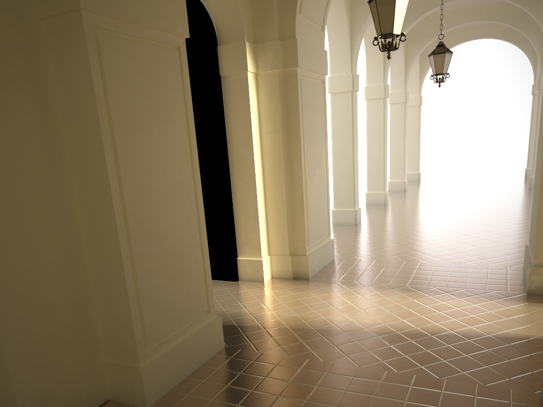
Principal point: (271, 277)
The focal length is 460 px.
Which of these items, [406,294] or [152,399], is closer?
[152,399]

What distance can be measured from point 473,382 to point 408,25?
44.8 ft

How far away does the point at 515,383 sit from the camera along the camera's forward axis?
460 centimetres

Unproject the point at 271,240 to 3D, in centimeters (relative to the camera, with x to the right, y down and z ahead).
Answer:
(0, -68, 854)

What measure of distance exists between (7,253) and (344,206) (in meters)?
10.6

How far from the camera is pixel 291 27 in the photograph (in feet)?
24.3

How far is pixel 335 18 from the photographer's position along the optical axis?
457 inches

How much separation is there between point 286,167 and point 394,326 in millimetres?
3499

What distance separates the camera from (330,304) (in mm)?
7106

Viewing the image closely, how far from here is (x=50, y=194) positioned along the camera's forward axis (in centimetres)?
405

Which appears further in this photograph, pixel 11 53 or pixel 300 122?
pixel 300 122

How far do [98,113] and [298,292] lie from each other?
15.1ft

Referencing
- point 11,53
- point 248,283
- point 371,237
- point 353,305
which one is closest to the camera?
point 11,53

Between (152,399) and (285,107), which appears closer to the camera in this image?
(152,399)

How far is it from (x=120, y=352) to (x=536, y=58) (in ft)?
72.6

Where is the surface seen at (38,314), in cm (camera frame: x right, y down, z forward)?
(-202, 32, 402)

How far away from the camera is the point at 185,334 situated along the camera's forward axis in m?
5.22

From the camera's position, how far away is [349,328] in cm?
619

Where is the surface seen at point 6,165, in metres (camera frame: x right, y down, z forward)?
(-2.10, -0.89, 3.67)

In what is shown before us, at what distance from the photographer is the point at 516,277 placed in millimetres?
7751

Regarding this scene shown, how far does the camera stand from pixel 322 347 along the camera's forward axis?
5.69m

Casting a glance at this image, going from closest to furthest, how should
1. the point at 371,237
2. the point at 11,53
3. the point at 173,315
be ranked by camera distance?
the point at 11,53 → the point at 173,315 → the point at 371,237

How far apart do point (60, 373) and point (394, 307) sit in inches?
179
